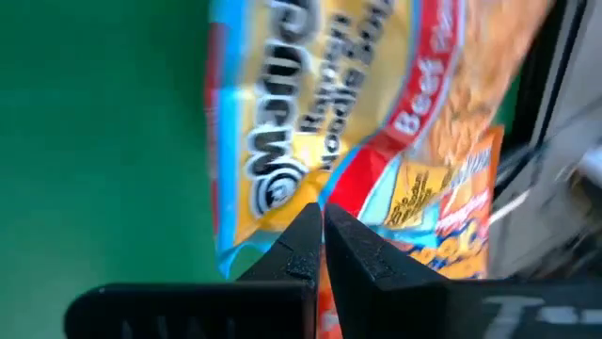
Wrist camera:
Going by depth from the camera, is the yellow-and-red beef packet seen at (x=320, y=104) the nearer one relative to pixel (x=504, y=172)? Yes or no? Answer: yes
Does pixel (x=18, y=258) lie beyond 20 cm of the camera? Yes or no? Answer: no
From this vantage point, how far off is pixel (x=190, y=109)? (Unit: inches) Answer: 4.5 in
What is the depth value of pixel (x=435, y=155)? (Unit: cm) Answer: 11.7 cm
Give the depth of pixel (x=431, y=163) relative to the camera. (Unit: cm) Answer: 11.9 cm
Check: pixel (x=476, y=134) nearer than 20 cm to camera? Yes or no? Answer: yes
